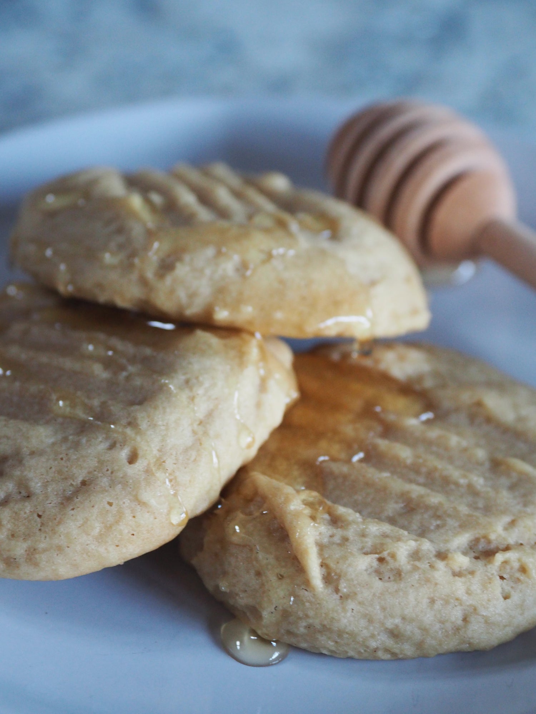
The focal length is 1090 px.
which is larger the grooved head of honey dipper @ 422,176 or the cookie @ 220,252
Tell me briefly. the cookie
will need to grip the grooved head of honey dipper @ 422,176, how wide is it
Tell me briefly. 26 millimetres
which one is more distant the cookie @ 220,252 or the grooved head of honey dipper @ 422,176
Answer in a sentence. The grooved head of honey dipper is more distant.
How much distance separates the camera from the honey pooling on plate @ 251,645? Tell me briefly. Maybe 146 millimetres.
